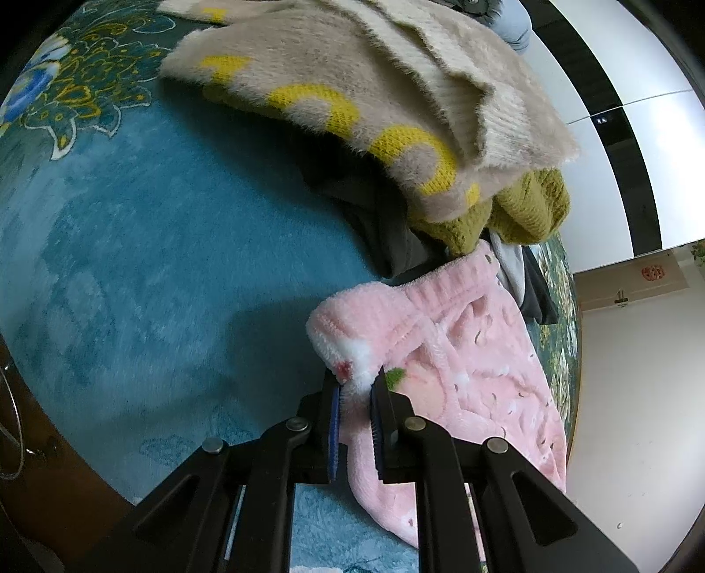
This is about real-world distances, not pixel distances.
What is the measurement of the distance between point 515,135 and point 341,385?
0.596 ft

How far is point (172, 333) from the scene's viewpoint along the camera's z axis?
0.118 m

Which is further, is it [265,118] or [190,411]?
[265,118]

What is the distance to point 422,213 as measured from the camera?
0.184 m

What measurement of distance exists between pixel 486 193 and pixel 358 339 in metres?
0.144

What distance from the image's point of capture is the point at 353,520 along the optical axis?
0.522ft

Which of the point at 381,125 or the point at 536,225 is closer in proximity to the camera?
the point at 381,125

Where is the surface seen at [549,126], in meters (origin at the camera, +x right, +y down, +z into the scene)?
(0.155, -0.137, 0.133)

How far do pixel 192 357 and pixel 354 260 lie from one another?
13.3 centimetres

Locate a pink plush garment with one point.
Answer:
[476, 352]

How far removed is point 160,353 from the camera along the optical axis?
11.3 centimetres

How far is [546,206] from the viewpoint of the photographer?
276 millimetres

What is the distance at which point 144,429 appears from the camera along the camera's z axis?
9.8cm

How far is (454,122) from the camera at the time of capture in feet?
0.411

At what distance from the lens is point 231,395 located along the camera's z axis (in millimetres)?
132

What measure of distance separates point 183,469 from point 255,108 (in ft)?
0.597

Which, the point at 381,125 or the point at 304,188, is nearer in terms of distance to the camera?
the point at 381,125

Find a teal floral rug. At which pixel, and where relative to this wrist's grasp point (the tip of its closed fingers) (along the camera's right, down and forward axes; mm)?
(154, 264), offset (-105, -55, -13)

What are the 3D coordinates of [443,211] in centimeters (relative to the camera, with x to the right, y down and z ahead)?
(6.2, -6.1, 16.8)
